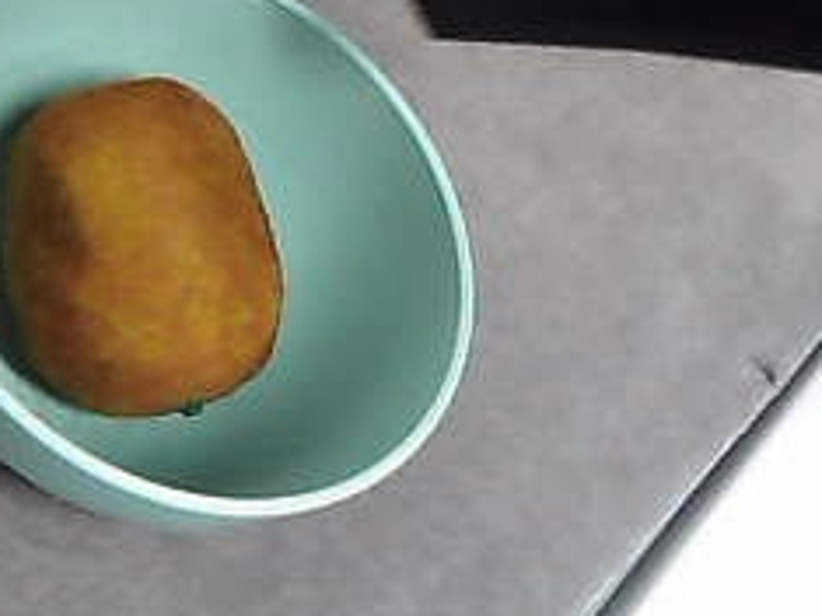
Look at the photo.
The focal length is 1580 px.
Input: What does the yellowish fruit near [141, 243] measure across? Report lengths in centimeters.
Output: It measures about 5.4 centimeters.
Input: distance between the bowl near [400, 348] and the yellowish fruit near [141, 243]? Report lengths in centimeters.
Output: I'd say 6.2 centimeters.
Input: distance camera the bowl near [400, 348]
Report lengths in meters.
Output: I'd estimate 0.338 meters.
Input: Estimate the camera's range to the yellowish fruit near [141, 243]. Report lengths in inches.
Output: Maybe 12.1 inches.
